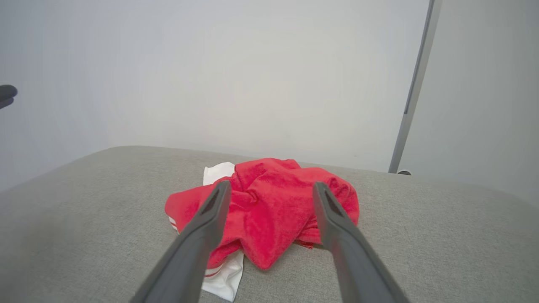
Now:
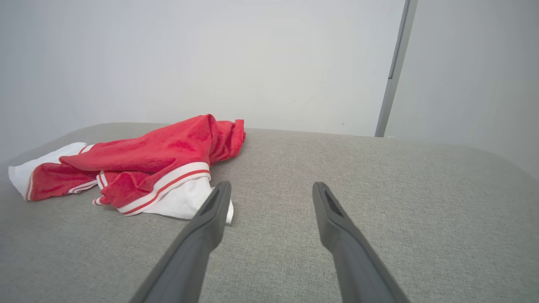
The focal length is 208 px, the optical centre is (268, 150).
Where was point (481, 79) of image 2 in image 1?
[497, 117]
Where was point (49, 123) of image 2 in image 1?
[69, 139]
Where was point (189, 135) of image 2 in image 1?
moved
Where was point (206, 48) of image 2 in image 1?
[226, 78]
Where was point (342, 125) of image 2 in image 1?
[356, 156]
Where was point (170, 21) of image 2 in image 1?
[194, 53]
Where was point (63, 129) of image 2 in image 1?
[82, 146]
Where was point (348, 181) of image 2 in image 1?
[367, 224]
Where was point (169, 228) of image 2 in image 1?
hidden
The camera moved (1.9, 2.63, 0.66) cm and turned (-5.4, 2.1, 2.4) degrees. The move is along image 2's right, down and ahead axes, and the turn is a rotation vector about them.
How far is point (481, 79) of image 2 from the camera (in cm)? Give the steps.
Match in image 1: (497, 117)
Lens distortion: too large to triangulate
Depth: about 52.3 cm
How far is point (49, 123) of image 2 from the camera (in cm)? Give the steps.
Match in image 1: (69, 139)
Lens distortion: too large to triangulate
Depth: about 91.7 cm
